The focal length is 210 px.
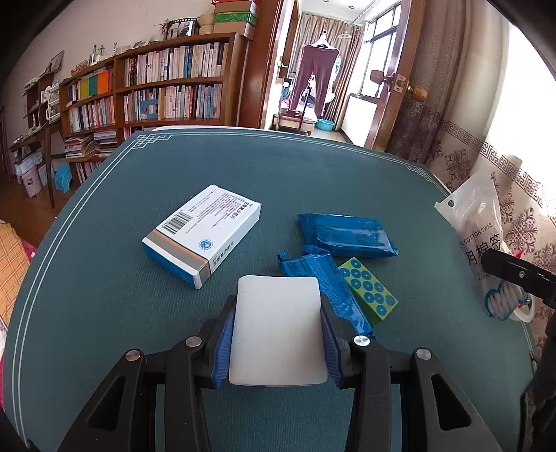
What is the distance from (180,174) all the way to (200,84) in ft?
3.386

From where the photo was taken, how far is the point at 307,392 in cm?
11.6

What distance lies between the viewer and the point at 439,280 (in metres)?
0.206

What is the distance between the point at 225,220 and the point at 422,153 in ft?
2.976

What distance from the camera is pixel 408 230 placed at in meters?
0.261

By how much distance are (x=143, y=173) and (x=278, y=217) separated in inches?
8.36

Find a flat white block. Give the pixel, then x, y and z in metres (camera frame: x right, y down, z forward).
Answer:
(278, 330), at (-0.001, 0.041, 0.097)

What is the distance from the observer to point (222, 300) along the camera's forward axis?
0.155 metres

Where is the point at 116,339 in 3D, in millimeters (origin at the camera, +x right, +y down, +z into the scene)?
(-121, 70, 112)

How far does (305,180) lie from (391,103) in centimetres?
43.7

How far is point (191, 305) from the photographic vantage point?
14.7 centimetres

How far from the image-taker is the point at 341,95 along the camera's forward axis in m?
3.149

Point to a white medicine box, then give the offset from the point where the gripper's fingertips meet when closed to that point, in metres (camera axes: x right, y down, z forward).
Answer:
(202, 236), offset (-0.063, -0.042, 0.038)

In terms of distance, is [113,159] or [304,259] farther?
[113,159]

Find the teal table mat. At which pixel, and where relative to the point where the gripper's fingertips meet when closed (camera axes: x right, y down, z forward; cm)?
(313,174), offset (5.1, -14.1, 18.1)

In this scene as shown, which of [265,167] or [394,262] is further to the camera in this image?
[265,167]

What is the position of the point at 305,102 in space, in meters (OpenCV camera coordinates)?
(0.331, -1.832, 2.308)

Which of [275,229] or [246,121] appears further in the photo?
[246,121]

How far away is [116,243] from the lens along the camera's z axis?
168 mm

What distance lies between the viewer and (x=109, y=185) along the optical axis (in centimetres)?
22.6
